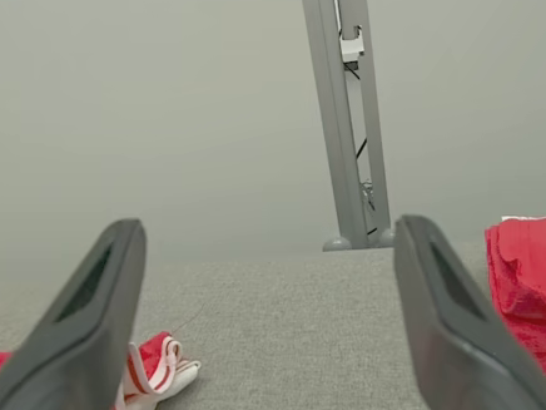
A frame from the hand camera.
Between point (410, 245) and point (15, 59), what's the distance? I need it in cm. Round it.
78 centimetres
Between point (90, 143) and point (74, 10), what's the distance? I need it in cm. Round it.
17 centimetres
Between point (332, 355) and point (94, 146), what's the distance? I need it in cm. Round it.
54 centimetres
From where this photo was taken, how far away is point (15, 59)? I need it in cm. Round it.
76 centimetres
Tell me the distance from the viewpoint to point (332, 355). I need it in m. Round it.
0.36 metres
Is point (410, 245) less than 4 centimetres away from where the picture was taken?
No
